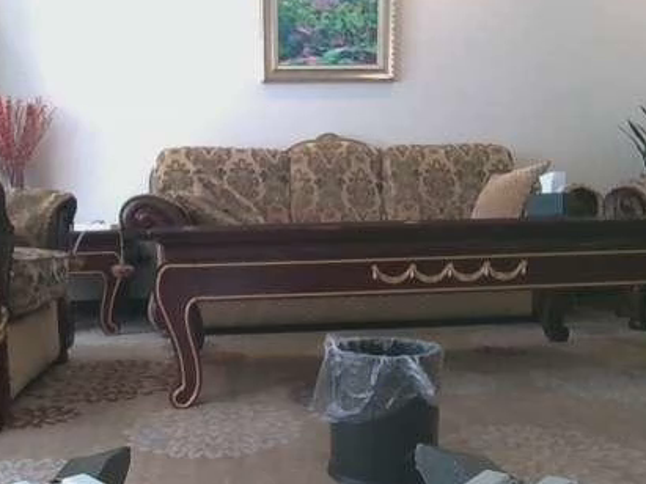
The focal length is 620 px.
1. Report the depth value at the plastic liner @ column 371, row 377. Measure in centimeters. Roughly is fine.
116 centimeters.
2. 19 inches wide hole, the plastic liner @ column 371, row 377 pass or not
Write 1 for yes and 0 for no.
1
